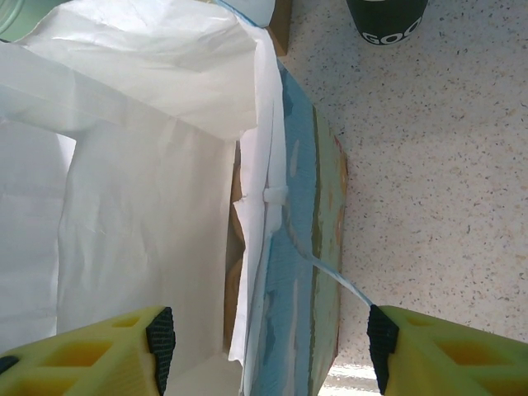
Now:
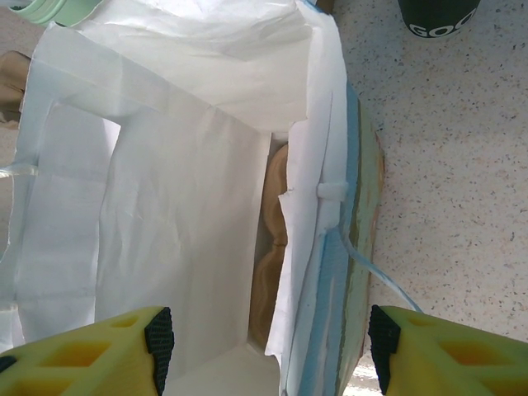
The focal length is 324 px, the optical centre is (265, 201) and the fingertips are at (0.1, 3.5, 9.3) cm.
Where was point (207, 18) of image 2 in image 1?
[153, 32]
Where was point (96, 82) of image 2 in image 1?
[47, 98]
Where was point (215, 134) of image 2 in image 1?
[178, 145]
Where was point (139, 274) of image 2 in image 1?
[104, 290]
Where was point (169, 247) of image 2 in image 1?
[135, 260]
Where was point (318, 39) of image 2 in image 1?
[260, 50]
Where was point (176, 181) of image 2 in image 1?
[139, 193]
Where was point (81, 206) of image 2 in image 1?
[37, 224]
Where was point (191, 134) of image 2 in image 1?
[153, 146]
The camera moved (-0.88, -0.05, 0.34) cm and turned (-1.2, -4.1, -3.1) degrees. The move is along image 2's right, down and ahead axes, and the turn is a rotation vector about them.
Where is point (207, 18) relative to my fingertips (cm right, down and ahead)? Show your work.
In image 1: (153, 32)
Lens distortion: small
With the camera's turn undone = (153, 32) rotated by (1.2, 4.1, 3.1) degrees = (187, 22)
Shift in x = 187 - 207 = -20 px
Pixels from centre = 187 - 265 = -78 px
Depth = (focal length × move right - pixels from centre × move ahead) / shift = (324 × (-0.88) - (-78) × 0.34) / (-20) = (-285.12 - (-26.52)) / (-20) = -258.6 / (-20) = 12.9 cm
Right of the camera = (x - centre x) × depth / focal length = (207 - 265) × 12.9 / 324 = -2.3 cm
Down from the camera = (y - centre y) × depth / focal length = (18 - 201) × 12.9 / 324 = -7.3 cm
From the fingertips = (right, down, depth) - fingertips = (-2.3, -7.3, 12.9) - (0.1, 3.5, 9.3) = (-2.4, -10.8, 3.6) cm
Between the fingers? no
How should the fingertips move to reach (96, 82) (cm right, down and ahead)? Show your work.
In image 1: (47, 98)
Lens distortion: small, but there's too little parallax to triangulate reliably
Estimated depth ≈ 16.7 cm
Right of the camera = (x - centre x) × depth / focal length = (96 - 265) × 16.7 / 324 = -8.7 cm
Down from the camera = (y - centre y) × depth / focal length = (82 - 201) × 16.7 / 324 = -6.1 cm
From the fingertips = (right, down, depth) - fingertips = (-8.7, -6.1, 16.7) - (0.1, 3.5, 9.3) = (-8.8, -9.6, 7.4) cm
Between the fingers? no
